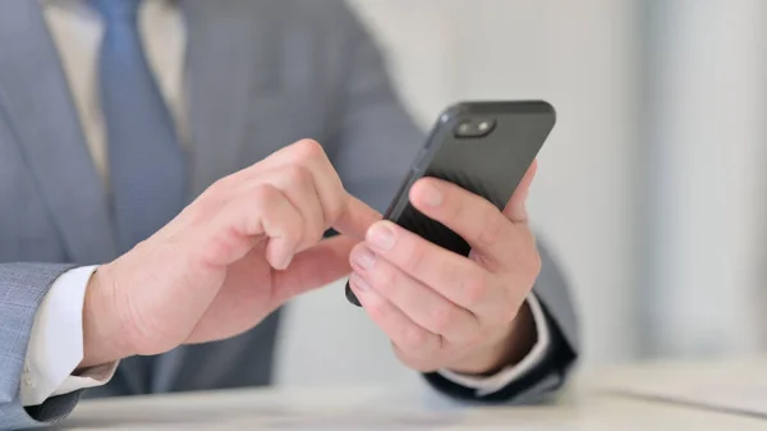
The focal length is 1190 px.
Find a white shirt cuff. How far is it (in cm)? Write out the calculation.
Location: (60, 343)
Endpoints: (41, 403), (73, 269)
Size in pixels = √((73 - 41)² + (403 - 269)²) = 138 px
Physical size ≈ 7.0 cm
Depth = focal length · physical size / size in pixels = 1190 · 7.0 / 138 = 60.4 cm
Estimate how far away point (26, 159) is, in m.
0.768
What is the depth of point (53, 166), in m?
0.766
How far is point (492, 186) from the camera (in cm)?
57.7
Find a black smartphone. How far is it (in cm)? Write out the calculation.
Location: (474, 160)
Endpoints: (347, 283), (543, 101)
Size in pixels = √((543 - 347)² + (283 - 101)²) = 267 px
Physical size ≈ 12.4 cm
Depth = focal length · physical size / size in pixels = 1190 · 12.4 / 267 = 55.3 cm
